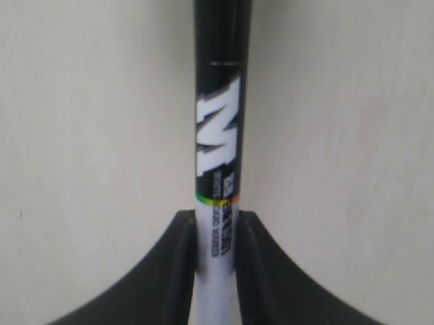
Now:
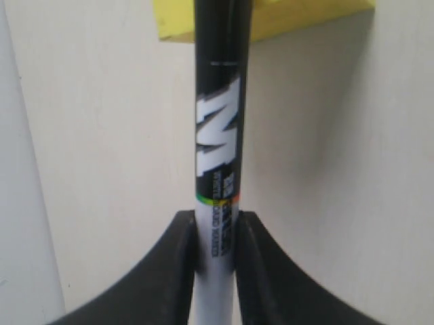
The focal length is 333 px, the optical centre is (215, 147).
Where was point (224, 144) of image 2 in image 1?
moved
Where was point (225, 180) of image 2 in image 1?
moved
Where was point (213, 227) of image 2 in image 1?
moved
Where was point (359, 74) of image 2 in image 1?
out of view
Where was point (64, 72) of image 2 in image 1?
out of view
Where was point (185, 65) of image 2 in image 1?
out of view
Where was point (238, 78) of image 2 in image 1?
moved
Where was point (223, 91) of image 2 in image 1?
moved
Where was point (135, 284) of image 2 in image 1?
on the gripper
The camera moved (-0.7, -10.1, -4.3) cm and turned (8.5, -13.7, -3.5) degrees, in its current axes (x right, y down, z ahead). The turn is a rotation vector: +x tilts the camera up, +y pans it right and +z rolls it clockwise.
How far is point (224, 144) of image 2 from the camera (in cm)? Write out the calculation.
In image 1: it moved, so can't triangulate
Depth by eye ≈ 8.6 cm
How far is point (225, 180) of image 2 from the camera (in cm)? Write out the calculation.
In image 1: it moved, so can't triangulate
Depth by eye ≈ 9.1 cm
